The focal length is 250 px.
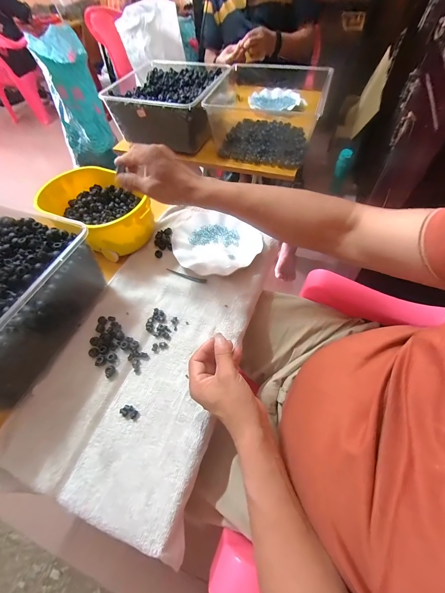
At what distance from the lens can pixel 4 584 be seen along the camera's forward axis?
63.4cm

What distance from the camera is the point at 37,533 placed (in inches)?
27.01

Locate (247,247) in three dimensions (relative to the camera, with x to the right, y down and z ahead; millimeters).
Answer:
(53, -102, 513)

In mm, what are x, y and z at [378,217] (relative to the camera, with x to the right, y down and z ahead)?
(204, -104, 322)

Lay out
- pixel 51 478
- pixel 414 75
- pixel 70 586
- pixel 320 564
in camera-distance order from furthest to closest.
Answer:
pixel 414 75
pixel 70 586
pixel 51 478
pixel 320 564

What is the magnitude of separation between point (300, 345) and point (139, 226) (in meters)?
0.386

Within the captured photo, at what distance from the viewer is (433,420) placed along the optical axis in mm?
212

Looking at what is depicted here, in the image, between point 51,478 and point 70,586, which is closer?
point 51,478

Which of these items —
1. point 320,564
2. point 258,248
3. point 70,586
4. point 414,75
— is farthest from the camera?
point 414,75

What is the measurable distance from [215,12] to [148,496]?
1699 millimetres

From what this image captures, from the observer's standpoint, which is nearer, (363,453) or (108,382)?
(363,453)

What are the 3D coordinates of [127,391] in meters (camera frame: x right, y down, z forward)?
(-0.148, 0.148, 0.384)

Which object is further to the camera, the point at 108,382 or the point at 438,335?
the point at 108,382

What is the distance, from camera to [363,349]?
0.314 metres

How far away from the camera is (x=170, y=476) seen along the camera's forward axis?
323mm

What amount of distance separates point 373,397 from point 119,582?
0.835 m

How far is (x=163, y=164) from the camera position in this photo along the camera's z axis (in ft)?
1.174

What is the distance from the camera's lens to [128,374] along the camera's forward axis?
398 mm

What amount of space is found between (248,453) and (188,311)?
0.818 feet

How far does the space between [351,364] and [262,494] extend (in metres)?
0.176

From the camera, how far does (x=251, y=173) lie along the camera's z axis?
0.730 metres

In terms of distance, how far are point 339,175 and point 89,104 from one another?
4.333 feet

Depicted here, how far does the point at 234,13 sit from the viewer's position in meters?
1.055
